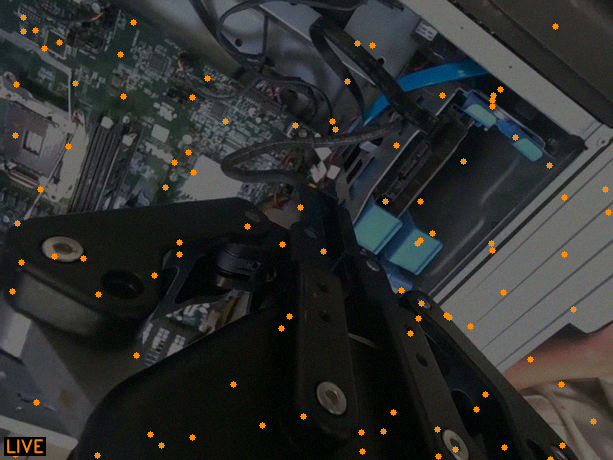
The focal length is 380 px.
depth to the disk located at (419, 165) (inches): 8
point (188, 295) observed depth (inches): 4
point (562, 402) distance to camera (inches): 29
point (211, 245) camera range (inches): 4
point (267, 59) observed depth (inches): 12
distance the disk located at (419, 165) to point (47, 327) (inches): 7
